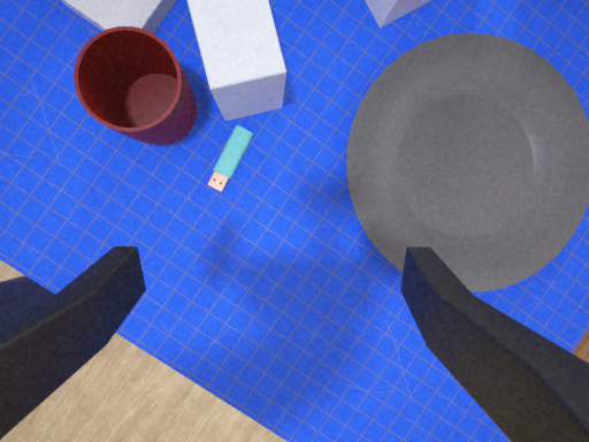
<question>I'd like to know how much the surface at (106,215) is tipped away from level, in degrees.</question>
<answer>0 degrees.</answer>
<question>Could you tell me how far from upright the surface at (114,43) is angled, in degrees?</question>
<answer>0 degrees.</answer>
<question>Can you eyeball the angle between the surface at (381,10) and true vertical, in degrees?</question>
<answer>0 degrees.</answer>
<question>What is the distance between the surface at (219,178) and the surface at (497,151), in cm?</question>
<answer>22.5 cm.</answer>
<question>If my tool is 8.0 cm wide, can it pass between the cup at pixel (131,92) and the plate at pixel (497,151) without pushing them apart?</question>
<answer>Yes.</answer>
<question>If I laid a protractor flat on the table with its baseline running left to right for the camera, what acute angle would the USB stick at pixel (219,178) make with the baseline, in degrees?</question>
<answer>63 degrees.</answer>
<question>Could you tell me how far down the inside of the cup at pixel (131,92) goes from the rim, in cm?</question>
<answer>5.7 cm.</answer>
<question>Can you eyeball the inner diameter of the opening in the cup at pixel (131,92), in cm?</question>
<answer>5.7 cm.</answer>
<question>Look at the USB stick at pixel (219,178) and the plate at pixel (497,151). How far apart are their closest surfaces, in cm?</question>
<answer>7.2 cm.</answer>
